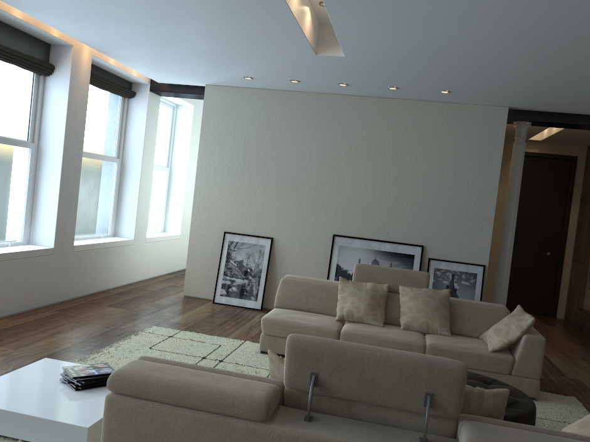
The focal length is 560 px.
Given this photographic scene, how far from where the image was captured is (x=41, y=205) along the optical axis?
6.43m

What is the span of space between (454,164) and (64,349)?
16.5ft

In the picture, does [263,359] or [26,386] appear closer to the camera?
[26,386]

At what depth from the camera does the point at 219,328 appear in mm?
6304

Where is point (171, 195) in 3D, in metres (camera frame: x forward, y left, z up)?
(10.10, 2.23, 0.46)

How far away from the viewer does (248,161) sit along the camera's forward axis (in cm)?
769

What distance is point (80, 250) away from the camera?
274 inches

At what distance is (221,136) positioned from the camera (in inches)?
305

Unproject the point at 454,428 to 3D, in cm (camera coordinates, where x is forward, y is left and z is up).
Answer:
(247, -70, -92)

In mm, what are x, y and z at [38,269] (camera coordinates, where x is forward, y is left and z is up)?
(6173, 2858, -543)

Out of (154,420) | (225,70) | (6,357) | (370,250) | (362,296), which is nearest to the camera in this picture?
(154,420)

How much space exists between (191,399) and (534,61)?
4.23m

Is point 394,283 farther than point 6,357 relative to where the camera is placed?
Yes

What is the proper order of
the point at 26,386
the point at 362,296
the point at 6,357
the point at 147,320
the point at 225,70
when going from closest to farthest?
1. the point at 26,386
2. the point at 6,357
3. the point at 362,296
4. the point at 147,320
5. the point at 225,70

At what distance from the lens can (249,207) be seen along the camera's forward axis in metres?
7.69

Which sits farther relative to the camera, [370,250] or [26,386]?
[370,250]

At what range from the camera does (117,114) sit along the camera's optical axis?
26.8 feet

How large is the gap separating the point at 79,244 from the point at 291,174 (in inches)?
113

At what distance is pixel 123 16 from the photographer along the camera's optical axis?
4.95m

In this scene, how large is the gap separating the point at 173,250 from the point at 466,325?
5.77 m

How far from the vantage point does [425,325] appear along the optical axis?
5.48m

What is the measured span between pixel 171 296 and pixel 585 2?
6.01 metres

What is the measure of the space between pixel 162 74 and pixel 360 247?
350 centimetres
